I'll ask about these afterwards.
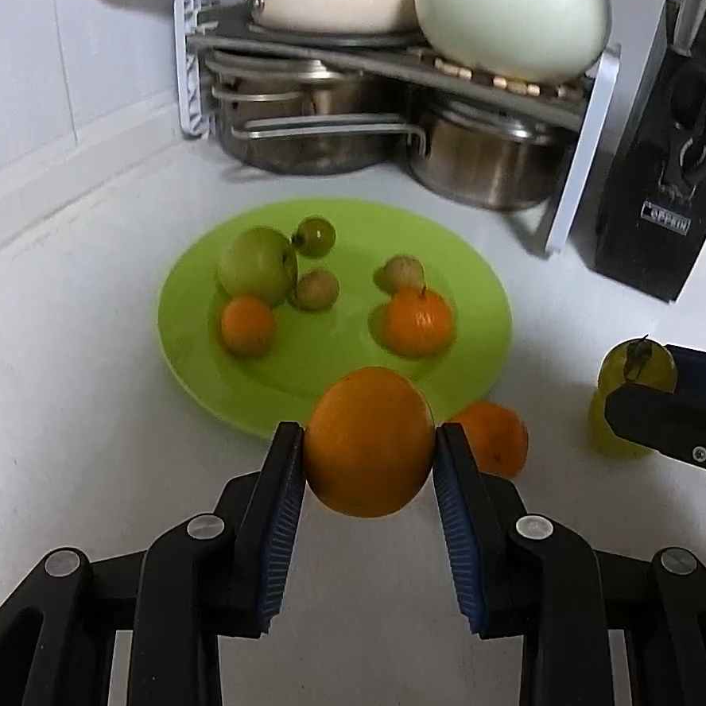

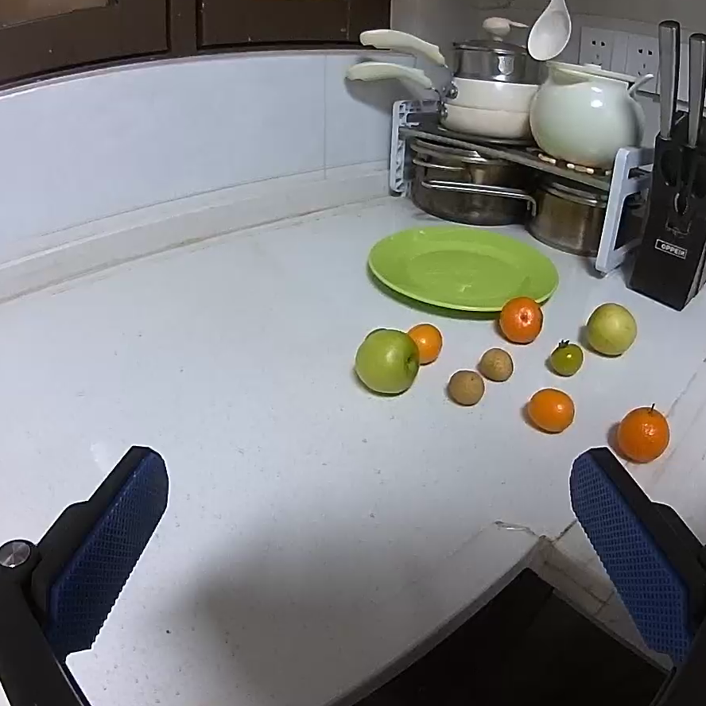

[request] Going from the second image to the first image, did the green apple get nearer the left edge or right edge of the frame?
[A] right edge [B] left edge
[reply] B
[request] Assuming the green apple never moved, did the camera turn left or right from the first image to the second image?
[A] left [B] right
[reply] A
